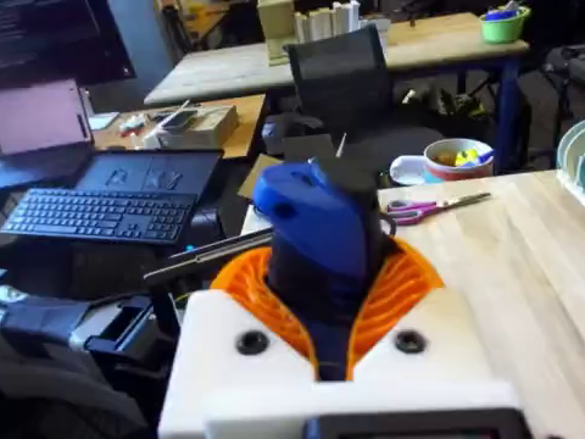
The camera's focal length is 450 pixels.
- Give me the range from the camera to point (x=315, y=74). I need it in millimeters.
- Approx. 1999 mm
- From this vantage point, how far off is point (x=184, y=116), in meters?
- Approx. 1.610 m
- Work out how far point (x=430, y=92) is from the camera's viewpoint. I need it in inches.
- Approx. 105.0 in
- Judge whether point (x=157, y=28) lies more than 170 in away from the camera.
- No
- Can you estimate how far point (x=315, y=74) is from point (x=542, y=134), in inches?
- Approx. 63.5 in
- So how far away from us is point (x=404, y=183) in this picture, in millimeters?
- Approx. 998 mm
